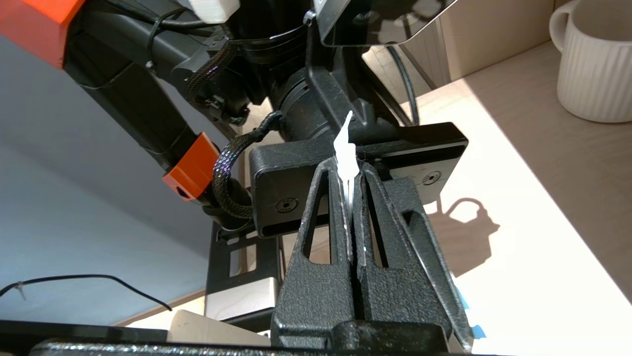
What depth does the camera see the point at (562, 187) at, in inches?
11.5 inches
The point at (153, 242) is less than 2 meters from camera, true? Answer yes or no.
Yes
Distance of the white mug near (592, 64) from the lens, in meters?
0.275 meters
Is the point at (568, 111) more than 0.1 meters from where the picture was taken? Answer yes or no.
Yes
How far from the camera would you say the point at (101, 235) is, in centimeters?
109.6 centimeters
